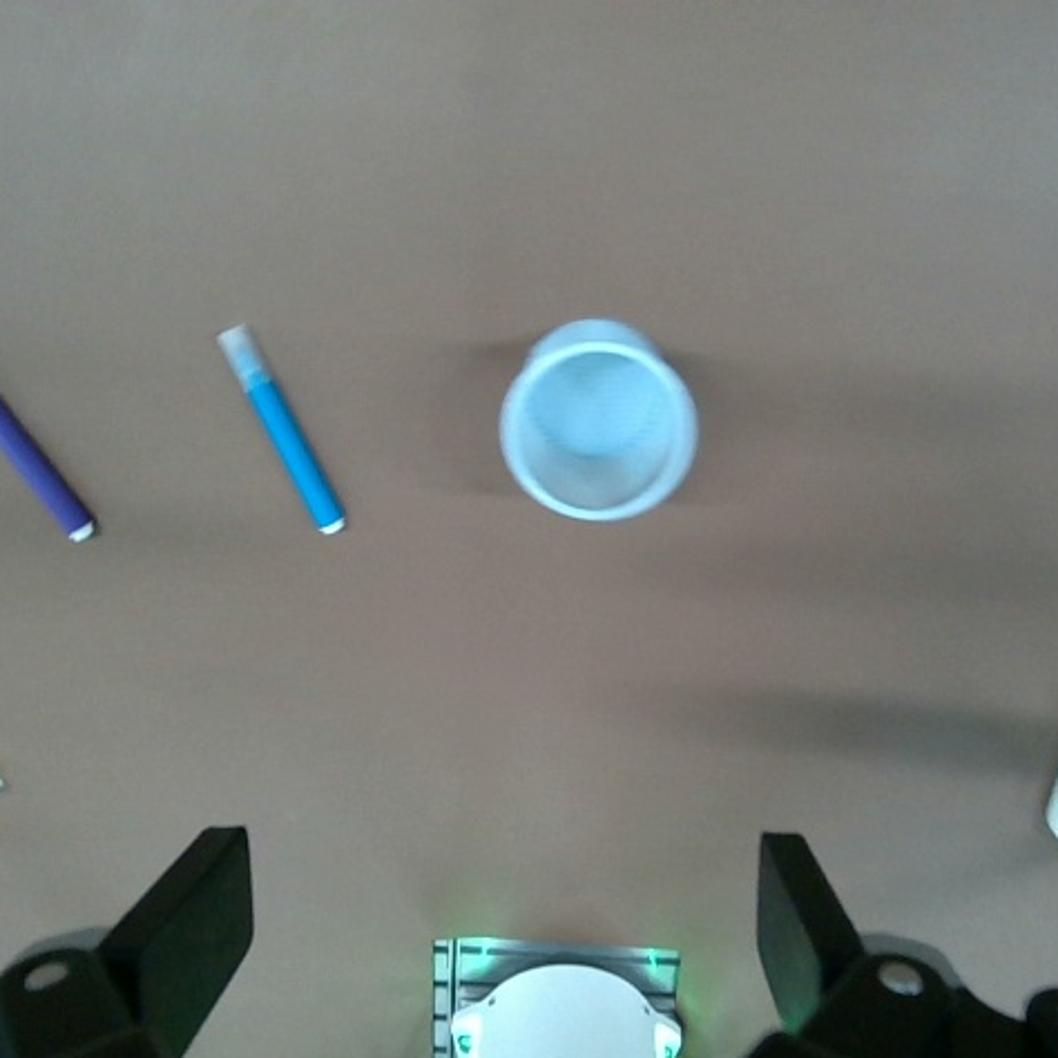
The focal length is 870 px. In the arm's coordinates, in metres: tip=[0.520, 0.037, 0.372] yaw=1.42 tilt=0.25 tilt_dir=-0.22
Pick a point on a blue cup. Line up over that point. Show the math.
Blue cup: at (599, 420)
Going straight down, the gripper lands at: (557, 415)
Offset right in the image ≈ 0.025 m
Offset up in the image ≈ -0.002 m
Image right, in the arm's axes = (cos(yaw), sin(yaw)) = (cos(1.42), sin(1.42)) = (0.150, 0.989)
Image up, in the arm's axes = (-sin(yaw), cos(yaw)) = (-0.989, 0.150)
Move = offset right × image right + offset up × image up = 0.025 × (0.150, 0.989) + (-0.002) × (-0.989, 0.150) = (0.006, 0.024) m
Target = tip + move = (0.520, 0.037) + (0.006, 0.024) = (0.526, 0.061) m
Distance to move = √(0.006² + 0.024²) = 0.025 m
Lined up to begin with (within 0.02 m)? 0.025 ≥ 0.02, so no
